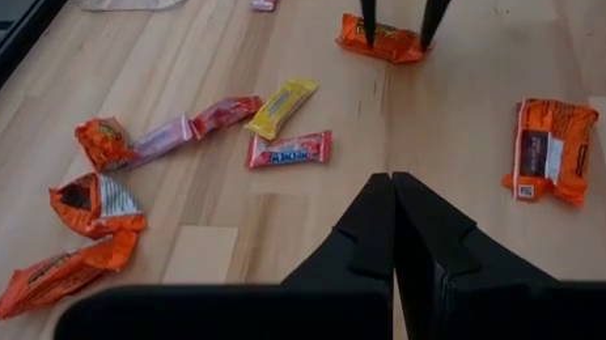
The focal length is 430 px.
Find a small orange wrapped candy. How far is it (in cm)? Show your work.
Location: (381, 39)
Endpoints: (341, 30), (424, 53)
Size in pixels = sqrt((424 - 341)^2 + (53 - 30)^2) = 86 px
Real size: about 7.2 cm
Distance from the camera = focal length * real size / size in pixels = 430 * 7.2 / 86 = 36.0 cm
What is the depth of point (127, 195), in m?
0.296
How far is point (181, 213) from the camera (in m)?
0.293
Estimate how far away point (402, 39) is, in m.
0.334
